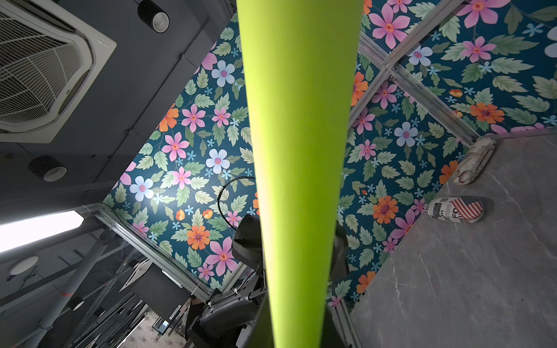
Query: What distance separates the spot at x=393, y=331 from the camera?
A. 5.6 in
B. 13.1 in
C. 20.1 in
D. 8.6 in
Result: C
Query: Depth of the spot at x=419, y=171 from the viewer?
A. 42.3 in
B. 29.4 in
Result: B
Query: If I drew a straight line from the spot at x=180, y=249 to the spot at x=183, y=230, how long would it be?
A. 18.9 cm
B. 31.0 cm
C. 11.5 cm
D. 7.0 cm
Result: D
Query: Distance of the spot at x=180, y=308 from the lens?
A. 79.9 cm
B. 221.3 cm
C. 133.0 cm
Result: A
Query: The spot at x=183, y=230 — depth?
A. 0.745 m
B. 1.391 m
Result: A
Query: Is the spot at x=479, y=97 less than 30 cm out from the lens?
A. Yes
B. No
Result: B
